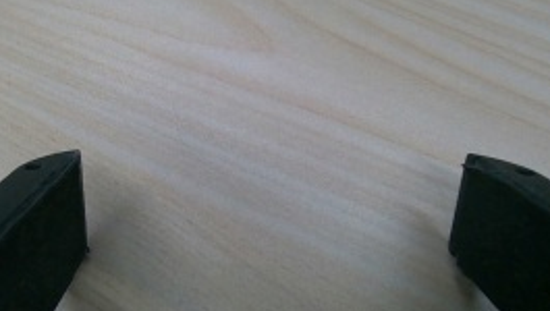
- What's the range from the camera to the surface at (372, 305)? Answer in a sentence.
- From where the picture was taken, the surface at (372, 305) is about 9.8 cm away.
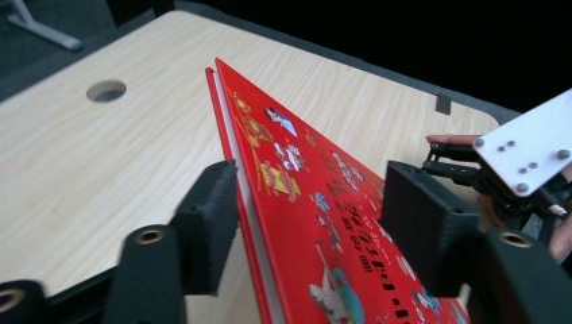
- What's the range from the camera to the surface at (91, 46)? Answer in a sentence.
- From where the picture was taken, the surface at (91, 46) is about 158.3 cm away.
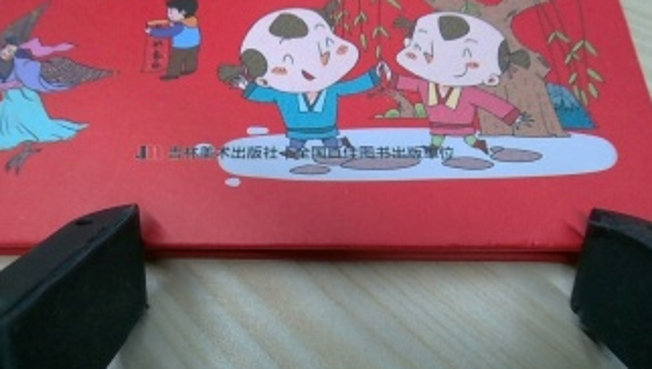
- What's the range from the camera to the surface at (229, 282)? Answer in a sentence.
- From where the picture was taken, the surface at (229, 282) is about 9.2 cm away.
